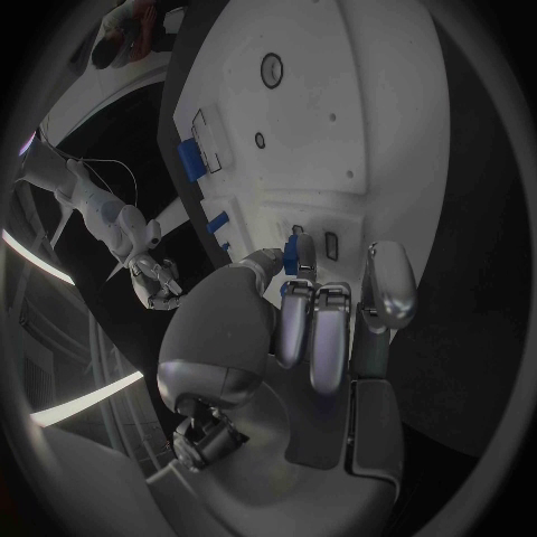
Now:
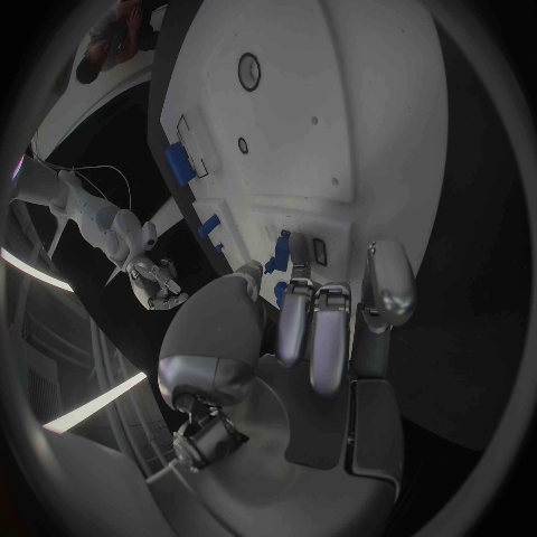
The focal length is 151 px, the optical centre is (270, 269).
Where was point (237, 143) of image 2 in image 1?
[254, 138]
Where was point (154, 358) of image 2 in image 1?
[153, 359]
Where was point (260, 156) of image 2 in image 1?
[276, 151]
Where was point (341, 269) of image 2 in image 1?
[352, 263]
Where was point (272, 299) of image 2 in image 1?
[275, 299]
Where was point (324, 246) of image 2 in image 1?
[337, 240]
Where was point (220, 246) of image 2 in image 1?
[227, 245]
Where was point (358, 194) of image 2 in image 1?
[370, 188]
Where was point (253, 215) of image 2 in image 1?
[265, 211]
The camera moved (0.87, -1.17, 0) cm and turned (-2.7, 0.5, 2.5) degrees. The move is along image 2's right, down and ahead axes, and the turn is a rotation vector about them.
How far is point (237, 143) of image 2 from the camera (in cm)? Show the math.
In image 1: (254, 138)
Lens distortion: too large to triangulate
Estimated depth ≈ 11.1 cm
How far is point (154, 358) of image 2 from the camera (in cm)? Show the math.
In image 1: (153, 359)
Lens distortion: too large to triangulate
Estimated depth ≈ 113.4 cm
